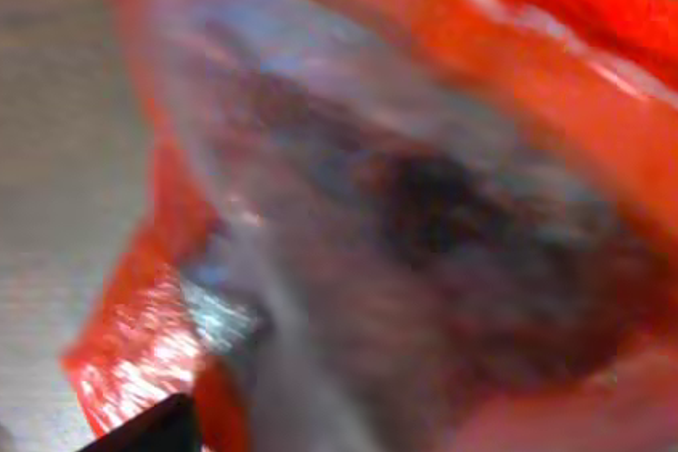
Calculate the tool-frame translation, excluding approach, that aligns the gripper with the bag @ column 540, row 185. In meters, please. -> You'd move 0.024 meters right and 0.039 meters up.
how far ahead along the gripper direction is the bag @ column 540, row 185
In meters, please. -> I'd say 0.018 meters.
